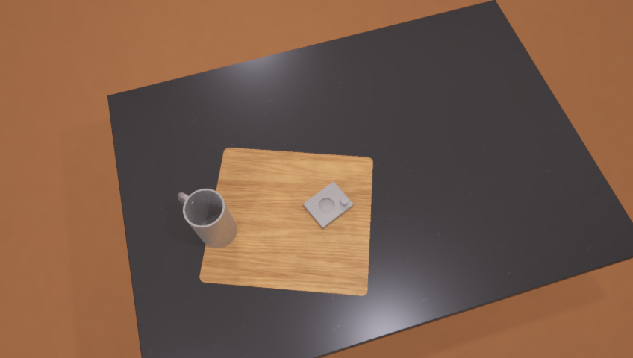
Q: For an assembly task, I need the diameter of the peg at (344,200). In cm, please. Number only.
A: 1.2
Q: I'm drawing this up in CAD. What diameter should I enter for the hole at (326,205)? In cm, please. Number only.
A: 2.9
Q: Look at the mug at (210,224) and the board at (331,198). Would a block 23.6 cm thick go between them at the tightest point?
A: No.
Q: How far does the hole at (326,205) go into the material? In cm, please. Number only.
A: 0.6
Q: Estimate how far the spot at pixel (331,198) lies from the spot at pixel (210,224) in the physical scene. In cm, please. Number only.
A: 23.0
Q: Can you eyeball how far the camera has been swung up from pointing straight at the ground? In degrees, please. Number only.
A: 25
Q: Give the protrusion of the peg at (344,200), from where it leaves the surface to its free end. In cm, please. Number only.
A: 1.2
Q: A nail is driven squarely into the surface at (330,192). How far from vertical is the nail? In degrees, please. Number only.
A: 0
